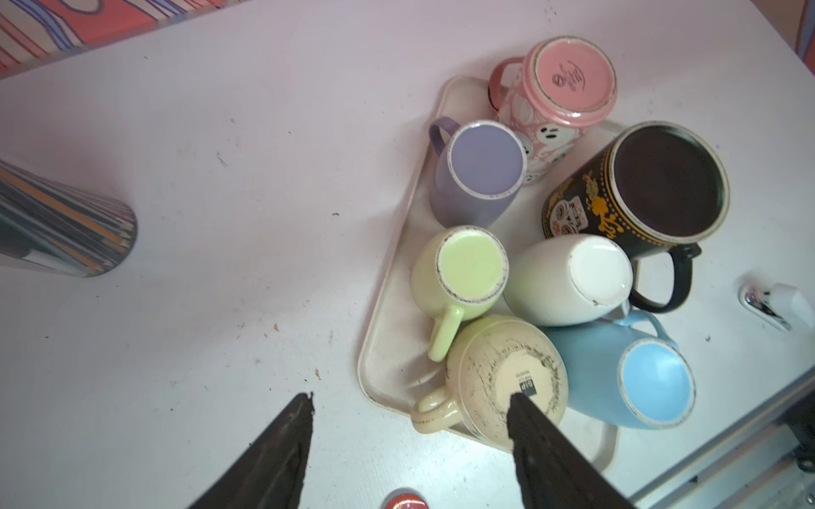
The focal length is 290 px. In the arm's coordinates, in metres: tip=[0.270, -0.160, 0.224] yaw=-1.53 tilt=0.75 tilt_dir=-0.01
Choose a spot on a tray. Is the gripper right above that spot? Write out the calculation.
Tray: at (397, 373)
Going straight down, the gripper lands at: (397, 364)
Error right in the picture ~ 0.001 m
Error up in the picture ~ -0.009 m
Picture right, in the arm's axes = (cos(yaw), sin(yaw)) = (cos(-1.53), sin(-1.53)) = (0.041, -0.999)
Picture up, in the arm's axes = (-sin(yaw), cos(yaw)) = (0.999, 0.041)
Move = error right * picture right + error up * picture up = 0.001 * (0.041, -0.999) + (-0.009) * (0.999, 0.041) = (-0.009, -0.001) m
Goal = tip + move = (0.270, -0.160) + (-0.009, -0.001) = (0.261, -0.161) m
Length of the move = sqrt((-0.009)**2 + (-0.001)**2) = 0.009 m
Lined up (within 0.02 m)? 0.009 < 0.02, so yes
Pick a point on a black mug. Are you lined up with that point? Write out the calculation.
Black mug: at (649, 193)
Going straight down, the gripper lands at: (397, 364)
Error right in the picture ~ 0.201 m
Error up in the picture ~ 0.128 m
Picture right, in the arm's axes = (cos(yaw), sin(yaw)) = (cos(-1.53), sin(-1.53)) = (0.041, -0.999)
Picture up, in the arm's axes = (-sin(yaw), cos(yaw)) = (0.999, 0.041)
Move = error right * picture right + error up * picture up = 0.201 * (0.041, -0.999) + 0.128 * (0.999, 0.041) = (0.136, -0.196) m
Goal = tip + move = (0.270, -0.160) + (0.136, -0.196) = (0.406, -0.356) m
Length of the move = sqrt(0.136**2 + (-0.196)**2) = 0.239 m
Lined up (within 0.02 m)? 0.239 >= 0.02, so no
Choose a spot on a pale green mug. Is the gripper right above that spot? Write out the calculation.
Pale green mug: at (459, 274)
Going straight down, the gripper lands at: (397, 364)
Error right in the picture ~ 0.046 m
Error up in the picture ~ 0.067 m
Picture right, in the arm's axes = (cos(yaw), sin(yaw)) = (cos(-1.53), sin(-1.53)) = (0.041, -0.999)
Picture up, in the arm's axes = (-sin(yaw), cos(yaw)) = (0.999, 0.041)
Move = error right * picture right + error up * picture up = 0.046 * (0.041, -0.999) + 0.067 * (0.999, 0.041) = (0.069, -0.043) m
Goal = tip + move = (0.270, -0.160) + (0.069, -0.043) = (0.339, -0.203) m
Length of the move = sqrt(0.069**2 + (-0.043)**2) = 0.081 m
Lined up (within 0.02 m)? 0.081 >= 0.02, so no
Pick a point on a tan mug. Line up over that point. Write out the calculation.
Tan mug: at (505, 359)
Going straight down, the gripper lands at: (397, 364)
Error right in the picture ~ 0.081 m
Error up in the picture ~ 0.009 m
Picture right, in the arm's axes = (cos(yaw), sin(yaw)) = (cos(-1.53), sin(-1.53)) = (0.041, -0.999)
Picture up, in the arm's axes = (-sin(yaw), cos(yaw)) = (0.999, 0.041)
Move = error right * picture right + error up * picture up = 0.081 * (0.041, -0.999) + 0.009 * (0.999, 0.041) = (0.012, -0.081) m
Goal = tip + move = (0.270, -0.160) + (0.012, -0.081) = (0.282, -0.241) m
Length of the move = sqrt(0.012**2 + (-0.081)**2) = 0.082 m
Lined up before moving (within 0.02 m)? 0.082 >= 0.02, so no
